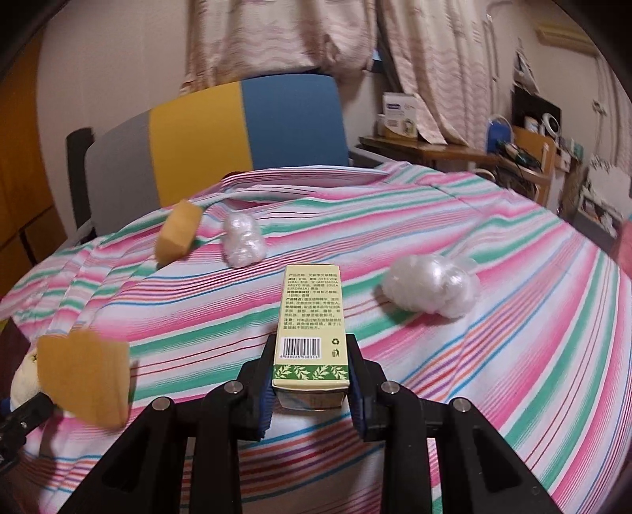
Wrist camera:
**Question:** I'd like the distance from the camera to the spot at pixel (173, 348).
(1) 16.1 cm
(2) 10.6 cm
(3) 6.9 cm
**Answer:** 1

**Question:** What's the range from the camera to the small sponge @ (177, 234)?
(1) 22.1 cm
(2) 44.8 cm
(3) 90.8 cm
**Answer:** 1

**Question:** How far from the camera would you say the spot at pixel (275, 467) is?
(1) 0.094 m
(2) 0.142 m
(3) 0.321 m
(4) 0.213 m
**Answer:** 1

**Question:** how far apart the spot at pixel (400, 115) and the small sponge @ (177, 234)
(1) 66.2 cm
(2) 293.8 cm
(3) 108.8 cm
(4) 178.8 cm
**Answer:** 3

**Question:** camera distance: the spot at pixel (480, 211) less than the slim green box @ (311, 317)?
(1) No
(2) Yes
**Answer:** 1

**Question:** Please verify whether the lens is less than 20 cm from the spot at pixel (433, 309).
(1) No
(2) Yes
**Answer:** 2

